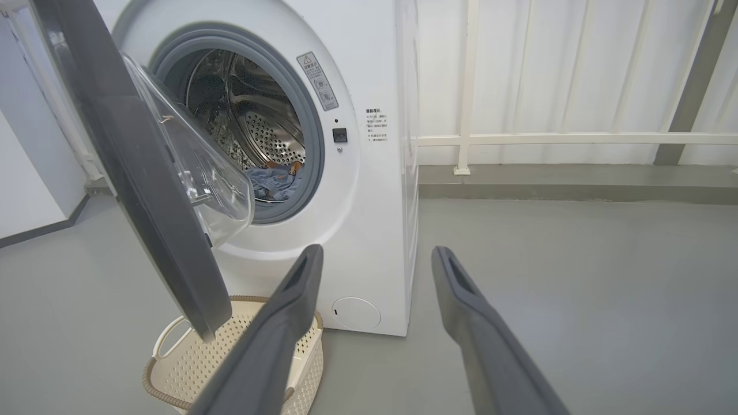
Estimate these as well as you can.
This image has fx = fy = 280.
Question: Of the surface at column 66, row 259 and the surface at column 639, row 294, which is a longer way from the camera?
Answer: surface at column 66, row 259

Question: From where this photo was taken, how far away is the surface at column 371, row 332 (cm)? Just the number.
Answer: 60.0

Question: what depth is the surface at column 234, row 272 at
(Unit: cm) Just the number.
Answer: 59.5

